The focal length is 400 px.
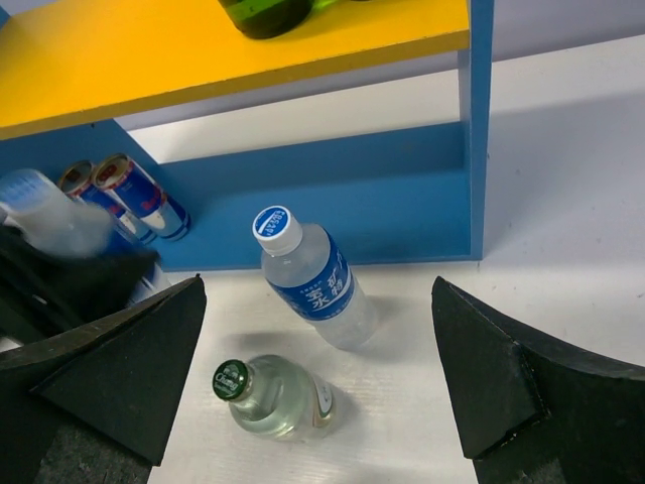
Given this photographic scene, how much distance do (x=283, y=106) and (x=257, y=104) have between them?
6.1 cm

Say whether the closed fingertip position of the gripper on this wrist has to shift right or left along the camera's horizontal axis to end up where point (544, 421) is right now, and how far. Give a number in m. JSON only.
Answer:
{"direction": "right", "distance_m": 0.043}

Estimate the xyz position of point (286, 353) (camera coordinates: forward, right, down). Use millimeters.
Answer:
(446, -50, 128)

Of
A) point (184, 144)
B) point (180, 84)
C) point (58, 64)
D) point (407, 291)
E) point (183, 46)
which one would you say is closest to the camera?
point (180, 84)

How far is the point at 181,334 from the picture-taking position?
0.127 metres

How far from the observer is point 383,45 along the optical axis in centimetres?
22.4

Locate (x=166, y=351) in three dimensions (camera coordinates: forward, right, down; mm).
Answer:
(116, -48, 33)

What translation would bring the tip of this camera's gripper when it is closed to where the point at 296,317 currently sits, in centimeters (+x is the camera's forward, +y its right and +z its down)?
(31.6, -3.5, 7.2)

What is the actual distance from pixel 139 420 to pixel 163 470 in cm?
40.1

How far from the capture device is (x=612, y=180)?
431 mm

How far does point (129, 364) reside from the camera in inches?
3.76

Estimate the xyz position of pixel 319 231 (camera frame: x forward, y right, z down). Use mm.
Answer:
(308, -8, -7)

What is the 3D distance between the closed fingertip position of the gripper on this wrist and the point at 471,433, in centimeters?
7.0

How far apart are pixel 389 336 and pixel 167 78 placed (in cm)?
31.5

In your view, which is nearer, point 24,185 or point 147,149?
point 24,185

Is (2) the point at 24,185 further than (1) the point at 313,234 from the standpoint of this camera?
No

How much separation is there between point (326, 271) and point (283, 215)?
0.056m

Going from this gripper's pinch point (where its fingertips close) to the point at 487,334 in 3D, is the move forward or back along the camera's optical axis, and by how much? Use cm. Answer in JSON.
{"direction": "back", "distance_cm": 5.4}

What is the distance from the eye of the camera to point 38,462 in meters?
0.070

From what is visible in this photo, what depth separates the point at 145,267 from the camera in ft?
0.962

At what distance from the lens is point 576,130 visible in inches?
18.70

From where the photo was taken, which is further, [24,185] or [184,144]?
[184,144]

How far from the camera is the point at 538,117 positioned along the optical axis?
1.644 ft

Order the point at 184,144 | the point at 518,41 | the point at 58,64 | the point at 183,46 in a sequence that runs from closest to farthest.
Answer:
the point at 183,46, the point at 58,64, the point at 518,41, the point at 184,144

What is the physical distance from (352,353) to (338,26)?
12.27 inches

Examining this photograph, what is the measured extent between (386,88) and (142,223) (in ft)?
1.346

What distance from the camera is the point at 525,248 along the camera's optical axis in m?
0.424
